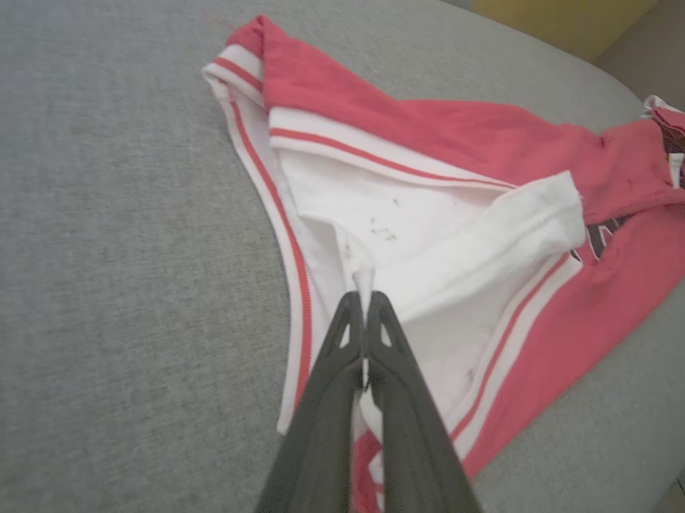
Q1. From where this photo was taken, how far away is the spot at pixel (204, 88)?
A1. Maybe 15.9 centimetres.

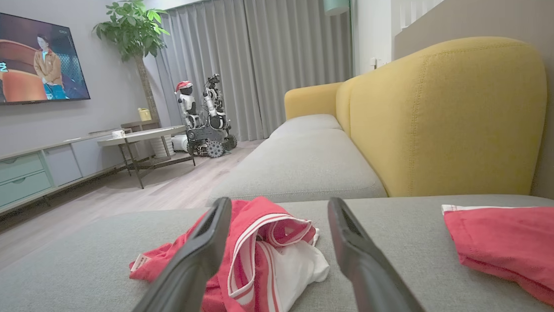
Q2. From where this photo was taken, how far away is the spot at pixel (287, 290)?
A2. Maybe 25.2 centimetres.

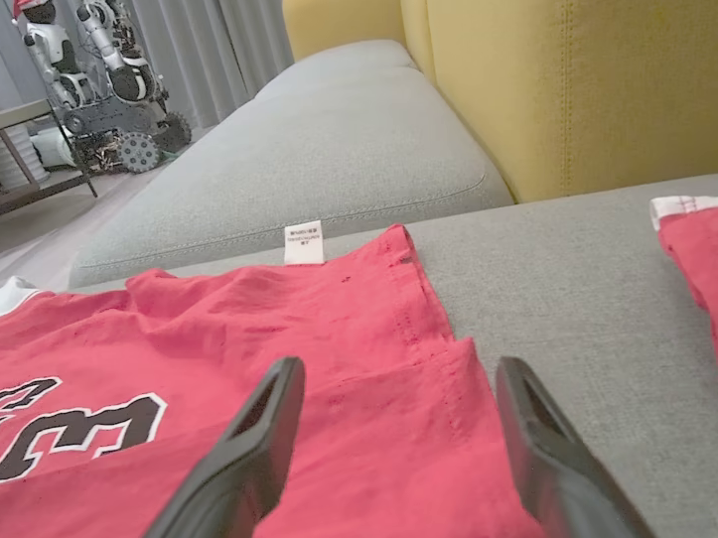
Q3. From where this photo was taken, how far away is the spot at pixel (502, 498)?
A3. Maybe 12.9 centimetres.

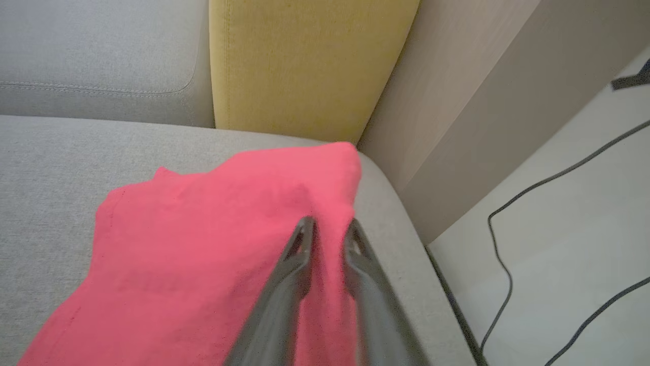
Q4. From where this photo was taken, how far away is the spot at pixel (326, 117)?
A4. Maybe 50.0 centimetres.

